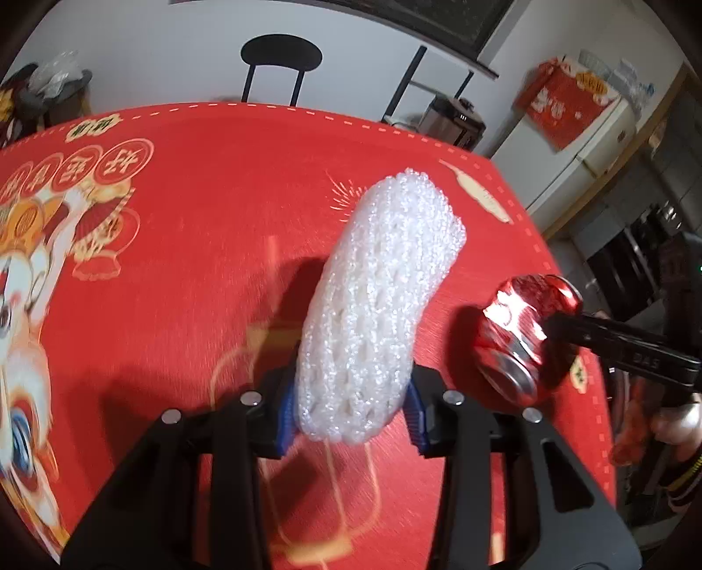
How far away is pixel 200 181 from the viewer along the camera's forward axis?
202 millimetres

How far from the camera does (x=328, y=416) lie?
2.94 inches

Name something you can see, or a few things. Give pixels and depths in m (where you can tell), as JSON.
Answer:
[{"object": "black chair", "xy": [281, 52]}, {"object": "red printed tablecloth", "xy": [246, 185], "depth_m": 0.216}, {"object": "white foam net", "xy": [377, 302]}]

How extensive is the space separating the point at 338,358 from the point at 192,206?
0.605 feet

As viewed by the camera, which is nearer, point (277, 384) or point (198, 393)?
point (277, 384)

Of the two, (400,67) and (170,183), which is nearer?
(170,183)

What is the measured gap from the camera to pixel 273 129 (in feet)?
0.902

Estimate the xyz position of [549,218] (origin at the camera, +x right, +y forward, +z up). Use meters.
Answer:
(1.338, 1.425, 0.427)

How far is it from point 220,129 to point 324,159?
13.0cm

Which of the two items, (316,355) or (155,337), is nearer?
(316,355)

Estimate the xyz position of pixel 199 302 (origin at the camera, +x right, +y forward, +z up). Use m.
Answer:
(-0.097, 0.153, -0.013)

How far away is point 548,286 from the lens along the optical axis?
172 mm

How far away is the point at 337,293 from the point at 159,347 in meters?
0.124

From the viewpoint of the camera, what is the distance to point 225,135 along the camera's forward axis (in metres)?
0.244

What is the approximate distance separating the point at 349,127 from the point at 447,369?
324 millimetres

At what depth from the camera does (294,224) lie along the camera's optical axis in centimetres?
21.1

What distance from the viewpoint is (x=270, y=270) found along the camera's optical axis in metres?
0.183

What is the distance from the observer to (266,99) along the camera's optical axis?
36.20 inches
